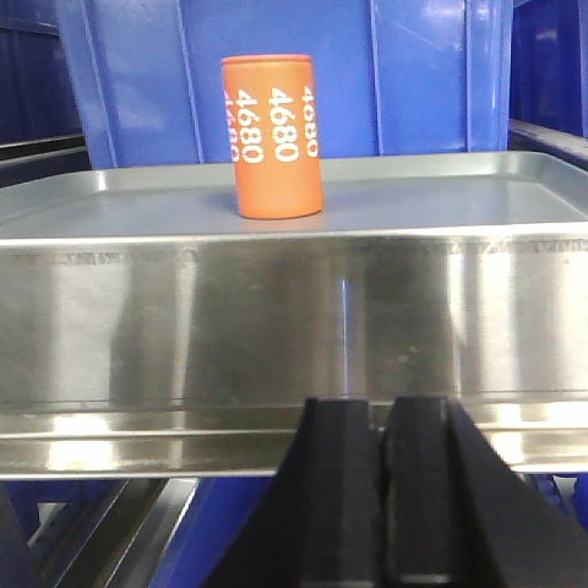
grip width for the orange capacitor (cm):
4.6
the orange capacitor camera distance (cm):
30.6
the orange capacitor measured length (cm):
8.2
